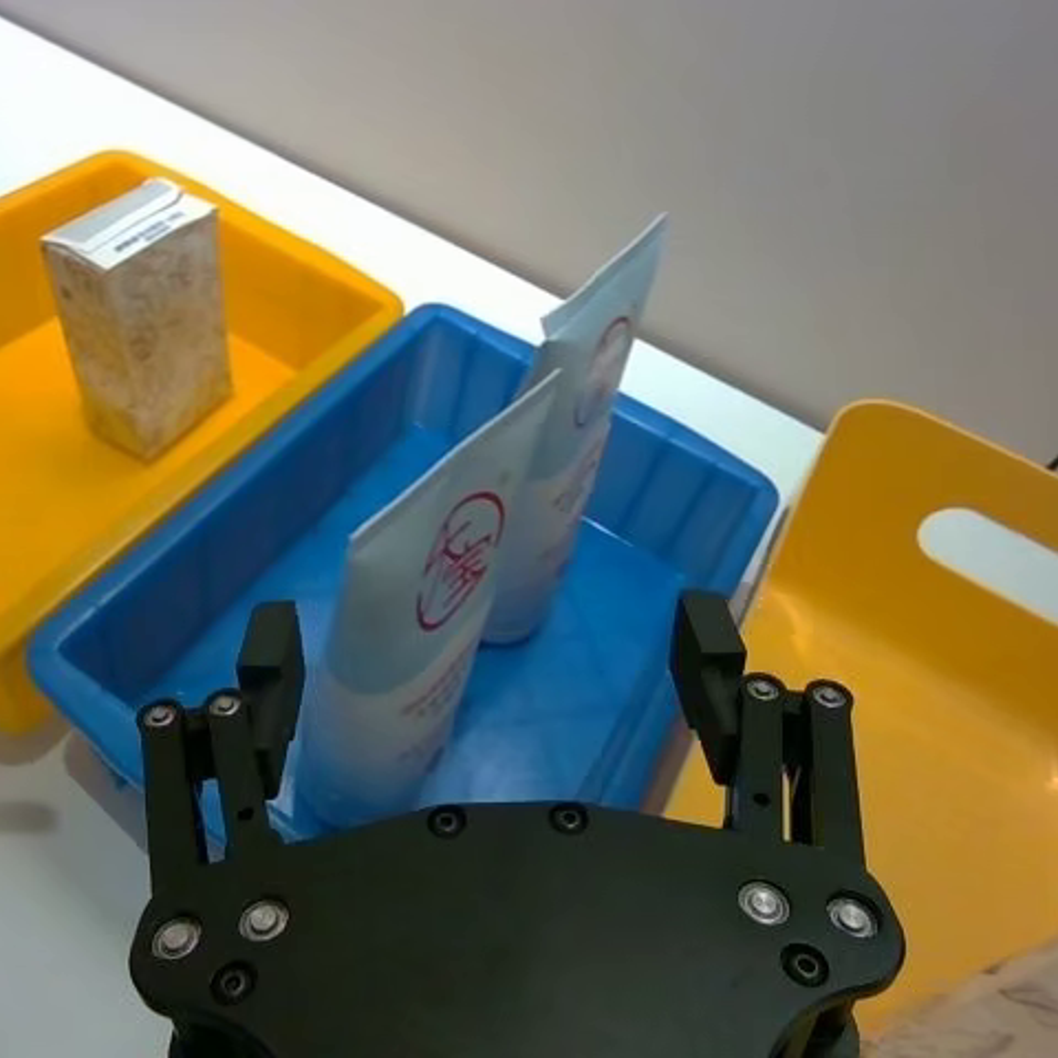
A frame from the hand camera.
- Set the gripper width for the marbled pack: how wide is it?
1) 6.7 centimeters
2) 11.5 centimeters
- 1
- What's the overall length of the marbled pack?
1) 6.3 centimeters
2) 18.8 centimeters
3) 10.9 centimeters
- 3
